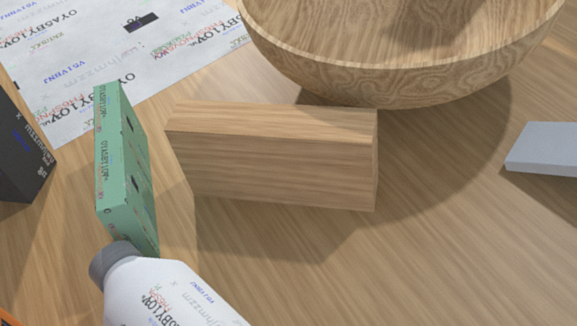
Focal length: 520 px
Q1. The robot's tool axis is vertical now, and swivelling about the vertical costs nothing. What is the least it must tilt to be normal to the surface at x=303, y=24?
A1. 38 deg

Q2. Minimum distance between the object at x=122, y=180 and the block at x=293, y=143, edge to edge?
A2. 3 centimetres

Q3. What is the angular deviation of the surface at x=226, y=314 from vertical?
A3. 39 deg

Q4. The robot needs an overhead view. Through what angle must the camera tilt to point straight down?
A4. 41 deg

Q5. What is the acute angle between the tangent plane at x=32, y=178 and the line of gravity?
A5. 0 deg

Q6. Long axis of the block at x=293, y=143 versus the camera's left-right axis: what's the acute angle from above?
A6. 12 deg

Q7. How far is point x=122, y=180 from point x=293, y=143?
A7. 10 centimetres

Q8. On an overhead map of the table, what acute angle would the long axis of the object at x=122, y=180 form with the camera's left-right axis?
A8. 75 deg

